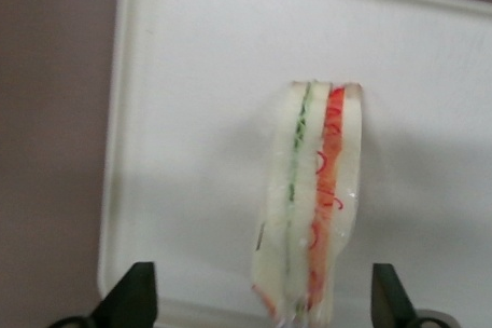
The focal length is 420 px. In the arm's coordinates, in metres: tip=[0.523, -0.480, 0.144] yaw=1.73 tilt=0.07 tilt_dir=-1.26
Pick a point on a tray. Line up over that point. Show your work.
Tray: pixel (468, 123)
Where the gripper would land: (281, 219)
Gap right in the picture ~ 0.120 m
Gap up in the picture ~ 0.040 m
Picture right, in the arm's axes = (cos(yaw), sin(yaw)) = (cos(1.73), sin(1.73)) = (-0.159, 0.987)
Picture up, in the arm's axes = (-sin(yaw), cos(yaw)) = (-0.987, -0.159)
Move = gap right * picture right + gap up * picture up = 0.120 * (-0.159, 0.987) + 0.040 * (-0.987, -0.159) = (-0.059, 0.112) m
Goal = tip + move = (0.523, -0.480) + (-0.059, 0.112) = (0.464, -0.368) m
Distance to move = sqrt((-0.059)**2 + 0.112**2) = 0.127 m
Lined up before moving (within 0.02 m)? 0.127 >= 0.02, so no
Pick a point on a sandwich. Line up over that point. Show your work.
Sandwich: pixel (309, 203)
Where the gripper would land: (281, 219)
Gap right in the picture ~ 0.015 m
Gap up in the picture ~ 0.008 m
Picture right, in the arm's axes = (cos(yaw), sin(yaw)) = (cos(1.73), sin(1.73)) = (-0.159, 0.987)
Picture up, in the arm's axes = (-sin(yaw), cos(yaw)) = (-0.987, -0.159)
Move = gap right * picture right + gap up * picture up = 0.015 * (-0.159, 0.987) + 0.008 * (-0.987, -0.159) = (-0.010, 0.014) m
Goal = tip + move = (0.523, -0.480) + (-0.010, 0.014) = (0.513, -0.466) m
Distance to move = sqrt((-0.010)**2 + 0.014**2) = 0.017 m
Lined up before moving (within 0.02 m)? 0.017 < 0.02, so yes
